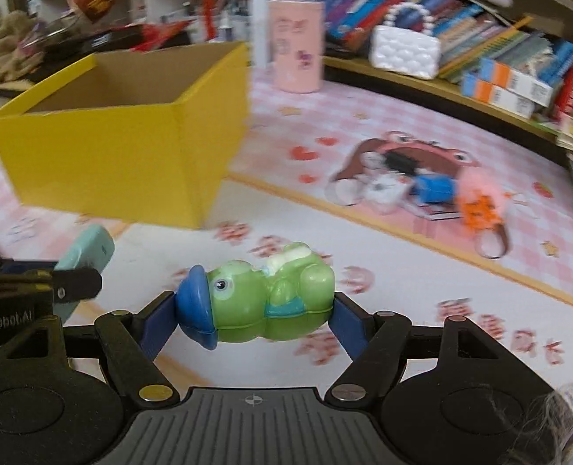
Estimate how far from the lens the spot at pixel (166, 199) is. Give it in cm. Return JSON.
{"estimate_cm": 25}
depth of the spot at pixel (368, 173) relative to the spot at pixel (508, 298), how much more
Give it in cm. Return JSON.
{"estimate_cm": 12}
Camera distance of the spot at pixel (392, 263) in cm? Return JSON.
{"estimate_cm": 26}
Camera distance of the spot at pixel (75, 148) in cm? Return JSON.
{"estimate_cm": 22}
What's the depth to the spot at pixel (90, 31) in cm? Return JSON.
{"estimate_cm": 71}
distance from camera to the spot at pixel (82, 5) in cm? Return JSON.
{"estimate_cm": 60}
